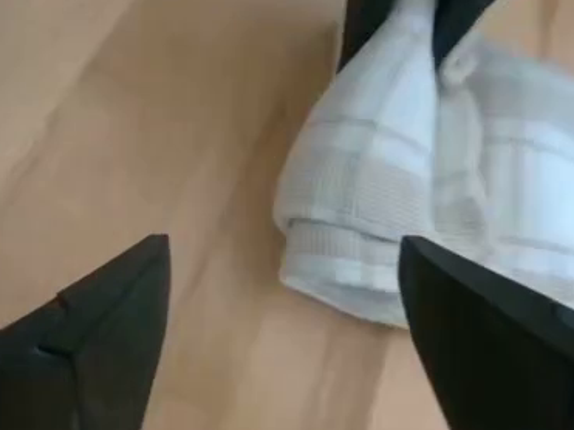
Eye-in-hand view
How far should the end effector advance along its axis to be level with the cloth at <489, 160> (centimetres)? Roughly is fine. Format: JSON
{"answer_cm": 11}

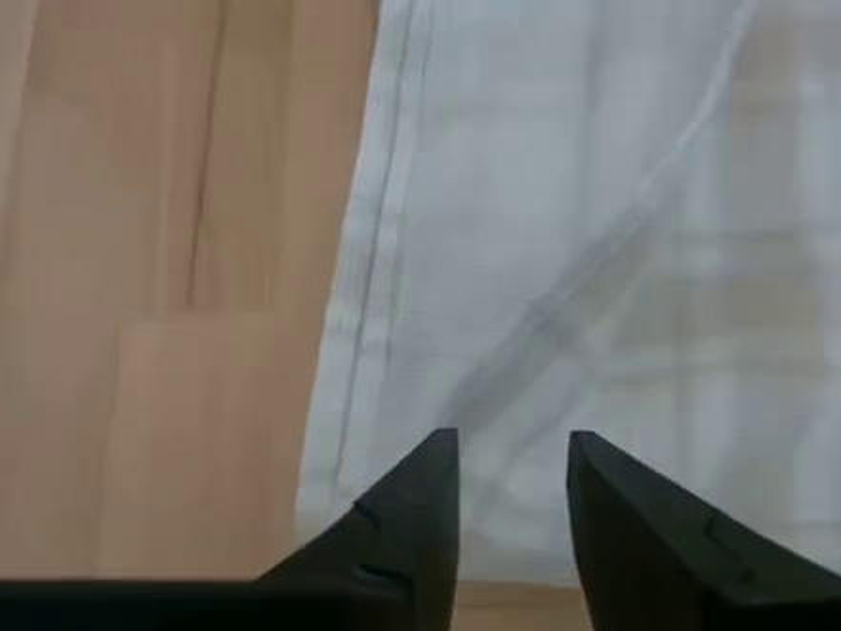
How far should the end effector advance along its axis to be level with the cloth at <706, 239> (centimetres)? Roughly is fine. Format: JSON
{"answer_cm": 7}

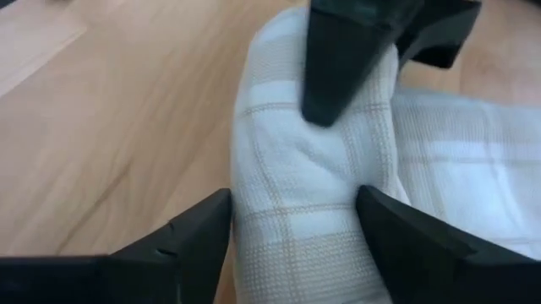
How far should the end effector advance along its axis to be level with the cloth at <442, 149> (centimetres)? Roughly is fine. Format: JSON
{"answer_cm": 4}

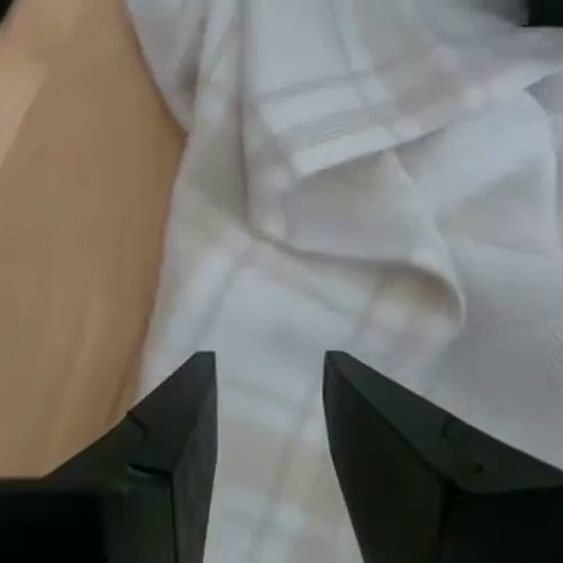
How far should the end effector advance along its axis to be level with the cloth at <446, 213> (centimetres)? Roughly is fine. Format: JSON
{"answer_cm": 7}

